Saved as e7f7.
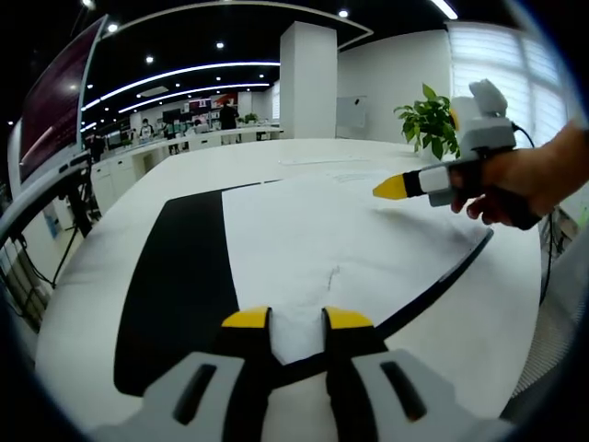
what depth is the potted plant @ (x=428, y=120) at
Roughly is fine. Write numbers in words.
Sixty-two centimetres
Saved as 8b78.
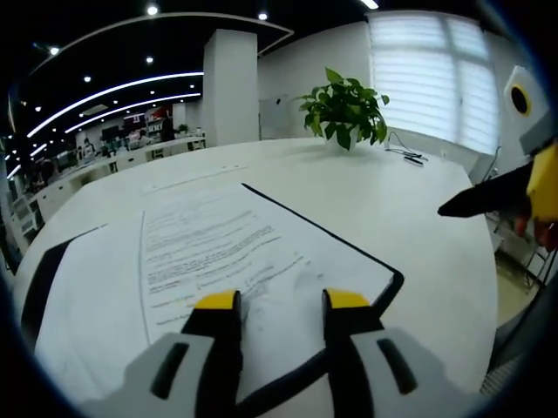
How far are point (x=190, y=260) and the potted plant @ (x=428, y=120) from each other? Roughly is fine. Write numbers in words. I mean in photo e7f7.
Ninety-five centimetres
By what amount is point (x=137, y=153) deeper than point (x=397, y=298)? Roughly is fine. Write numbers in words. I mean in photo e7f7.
One hundred forty-nine centimetres
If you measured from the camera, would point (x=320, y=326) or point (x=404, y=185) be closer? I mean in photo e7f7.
Point (x=320, y=326)
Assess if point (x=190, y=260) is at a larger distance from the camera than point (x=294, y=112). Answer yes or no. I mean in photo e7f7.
No
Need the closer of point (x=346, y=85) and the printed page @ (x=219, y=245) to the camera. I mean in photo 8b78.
The printed page @ (x=219, y=245)
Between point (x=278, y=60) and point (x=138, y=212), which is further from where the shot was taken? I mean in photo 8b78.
Point (x=278, y=60)
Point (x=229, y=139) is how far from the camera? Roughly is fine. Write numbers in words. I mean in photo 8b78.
Two hundred fifty-seven centimetres
